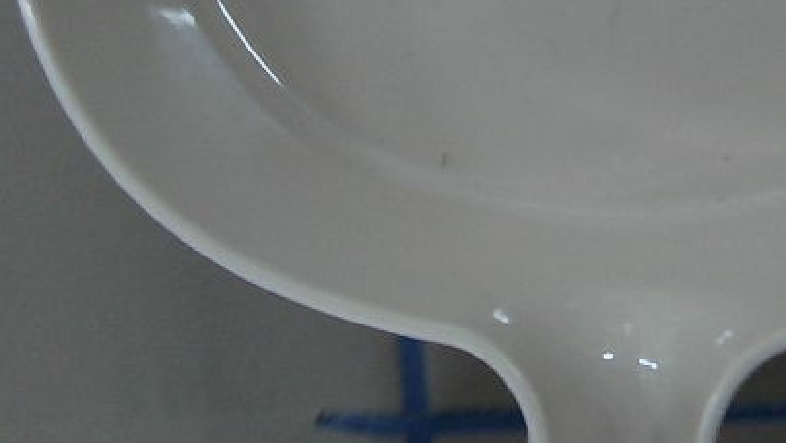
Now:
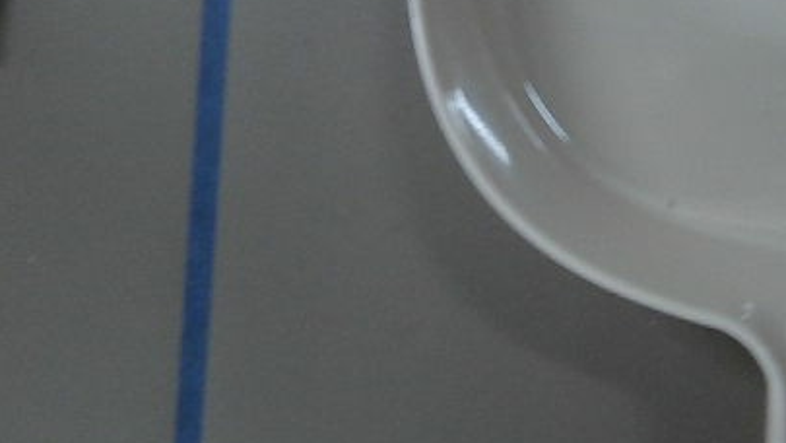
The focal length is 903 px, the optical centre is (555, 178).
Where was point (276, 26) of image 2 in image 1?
out of view
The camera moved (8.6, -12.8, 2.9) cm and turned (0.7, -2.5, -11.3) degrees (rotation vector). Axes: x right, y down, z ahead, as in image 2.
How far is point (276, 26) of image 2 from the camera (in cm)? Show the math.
Match in image 1: out of view, so can't triangulate
Depth ≈ 28.8 cm
